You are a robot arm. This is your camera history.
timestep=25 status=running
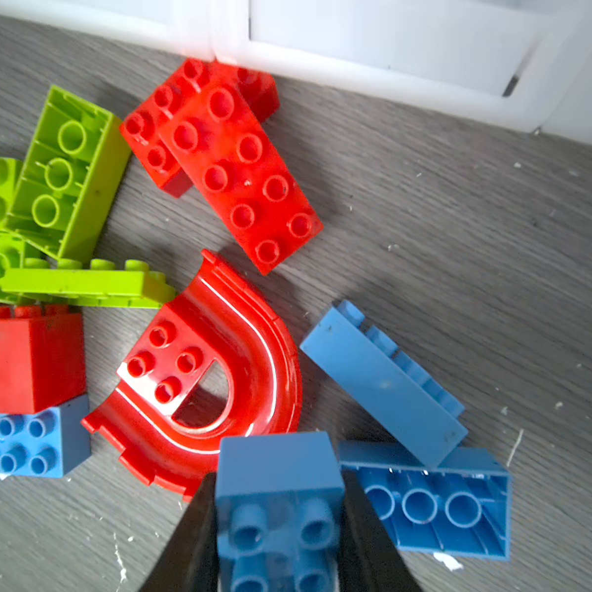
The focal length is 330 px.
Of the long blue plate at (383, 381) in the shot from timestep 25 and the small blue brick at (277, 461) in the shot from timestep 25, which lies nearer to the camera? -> small blue brick
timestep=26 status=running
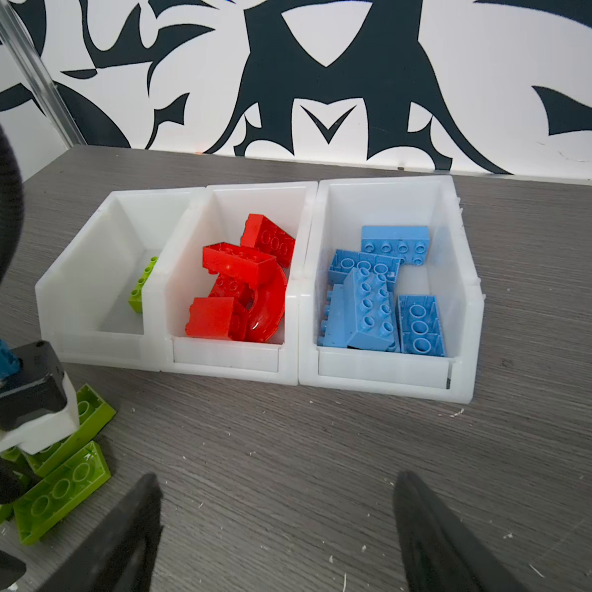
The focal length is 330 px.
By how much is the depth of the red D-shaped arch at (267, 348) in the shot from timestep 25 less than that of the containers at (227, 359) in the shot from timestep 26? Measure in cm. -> 12.1
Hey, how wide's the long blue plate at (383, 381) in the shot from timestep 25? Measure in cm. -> 2.5
